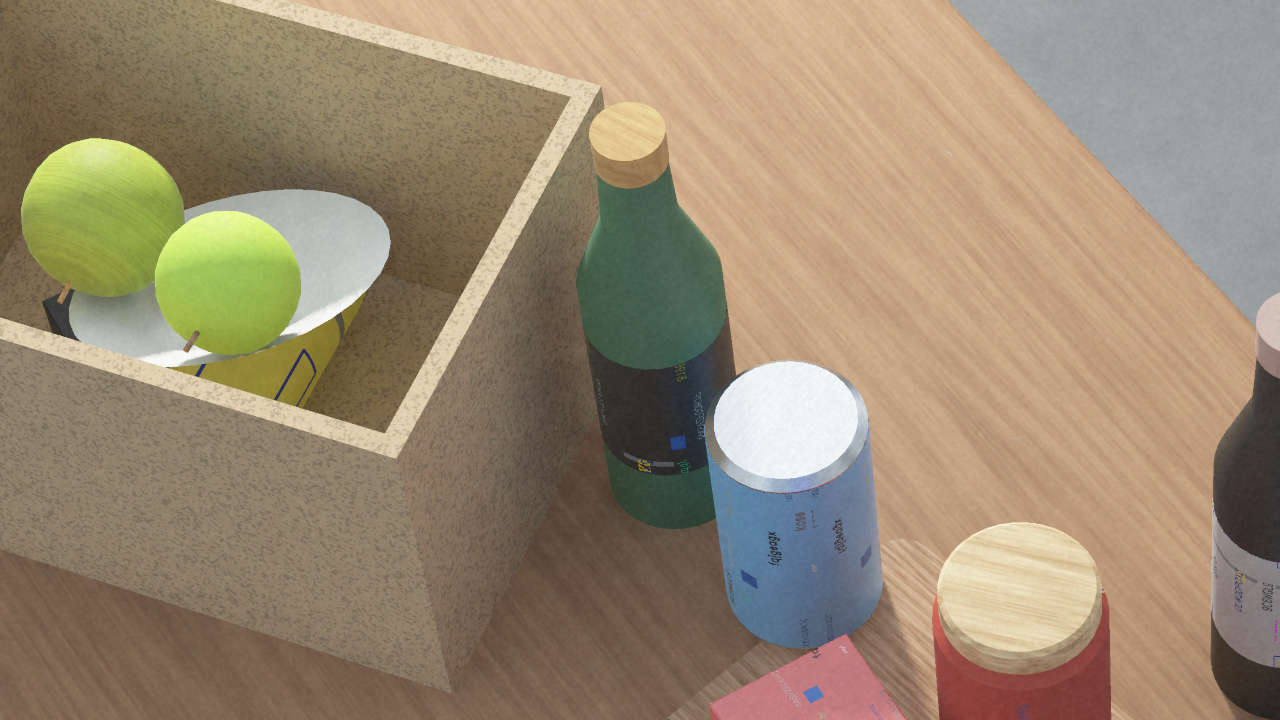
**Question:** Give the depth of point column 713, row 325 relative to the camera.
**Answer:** 6.0 ft

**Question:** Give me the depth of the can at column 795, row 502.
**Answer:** 5.8 ft

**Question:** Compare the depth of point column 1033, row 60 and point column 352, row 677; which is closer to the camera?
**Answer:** point column 352, row 677

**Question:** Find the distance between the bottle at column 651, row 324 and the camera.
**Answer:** 5.9 ft

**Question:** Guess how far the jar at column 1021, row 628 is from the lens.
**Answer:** 5.6 ft

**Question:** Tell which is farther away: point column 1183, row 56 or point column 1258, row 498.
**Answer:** point column 1183, row 56

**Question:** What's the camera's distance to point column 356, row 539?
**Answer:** 5.9 ft

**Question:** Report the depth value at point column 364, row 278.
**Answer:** 6.1 ft

